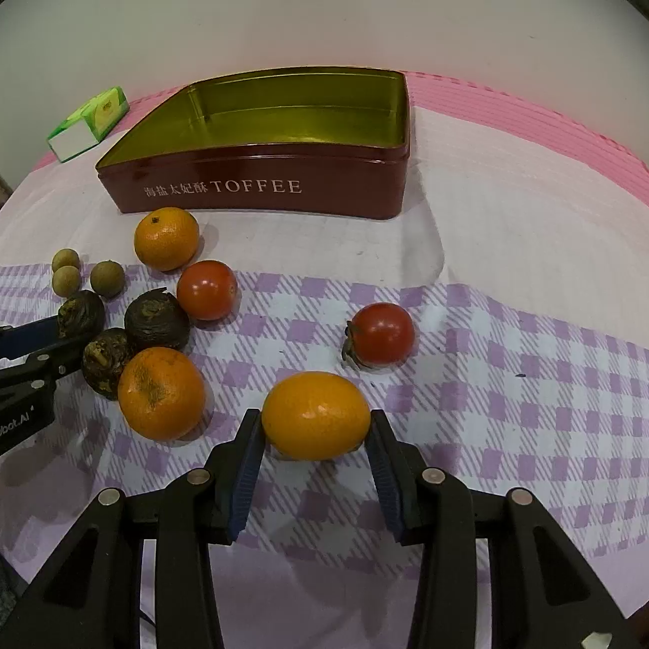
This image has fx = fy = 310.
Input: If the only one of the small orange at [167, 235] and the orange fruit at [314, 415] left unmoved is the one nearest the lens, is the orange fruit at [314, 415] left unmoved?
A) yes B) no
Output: A
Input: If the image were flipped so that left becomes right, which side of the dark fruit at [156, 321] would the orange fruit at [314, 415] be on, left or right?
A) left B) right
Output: A
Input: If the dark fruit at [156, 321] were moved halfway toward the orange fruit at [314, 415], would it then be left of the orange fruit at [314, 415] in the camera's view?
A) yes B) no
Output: A
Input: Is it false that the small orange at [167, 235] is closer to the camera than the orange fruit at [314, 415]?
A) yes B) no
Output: A
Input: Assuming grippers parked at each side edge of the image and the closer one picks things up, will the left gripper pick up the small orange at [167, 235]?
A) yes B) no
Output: A
